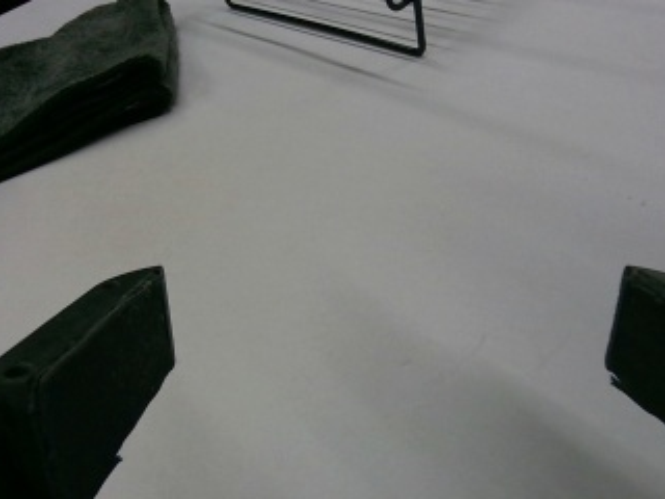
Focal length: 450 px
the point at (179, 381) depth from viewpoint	0.161 metres
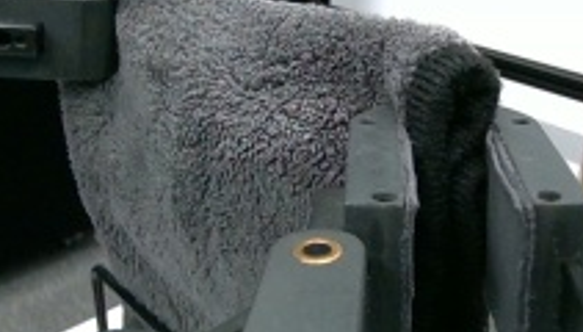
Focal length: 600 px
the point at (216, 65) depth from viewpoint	0.150 metres
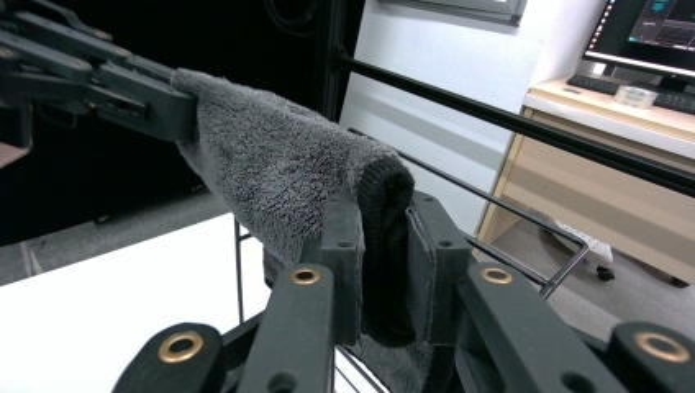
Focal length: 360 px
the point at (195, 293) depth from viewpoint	0.463 metres
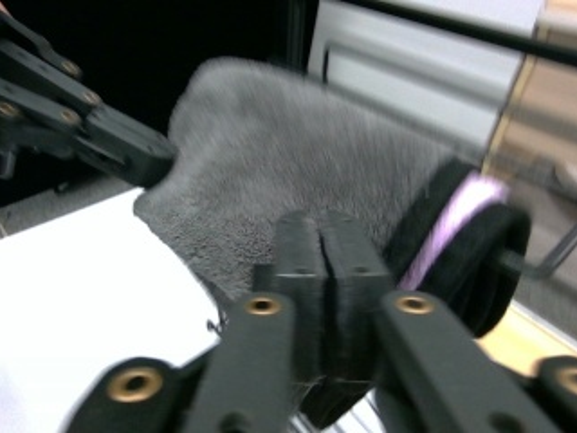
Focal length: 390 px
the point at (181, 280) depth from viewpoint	0.444 metres
